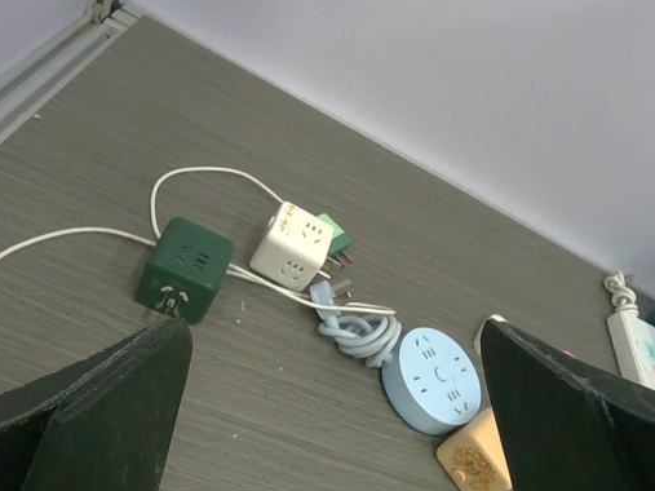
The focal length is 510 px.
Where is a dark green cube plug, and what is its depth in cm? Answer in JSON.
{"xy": [185, 266], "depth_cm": 38.1}
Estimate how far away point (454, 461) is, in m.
0.442
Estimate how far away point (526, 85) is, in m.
0.689
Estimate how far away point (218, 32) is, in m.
0.682
